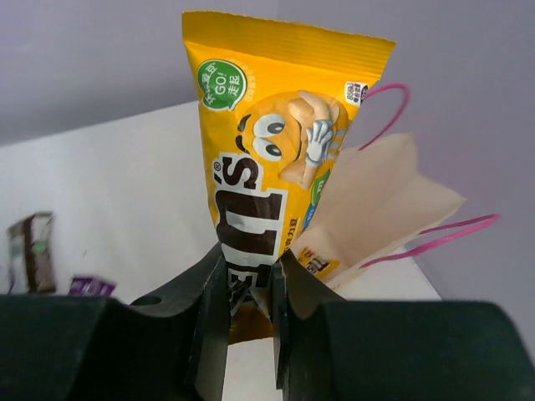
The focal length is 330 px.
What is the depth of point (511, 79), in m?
0.360
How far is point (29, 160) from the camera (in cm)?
55.9
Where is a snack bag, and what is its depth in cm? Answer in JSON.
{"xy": [282, 87], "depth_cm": 9.0}
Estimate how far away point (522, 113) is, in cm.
36.2
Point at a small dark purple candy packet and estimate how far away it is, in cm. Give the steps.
Pixel: (84, 284)
Endpoints: (70, 285), (115, 285)
Apparent size = 115 - 70 = 45 px
Actual size ≈ 6.1 cm
Depth = focal length × actual size / apparent size = 330 × 6.1 / 45 = 44.7 cm
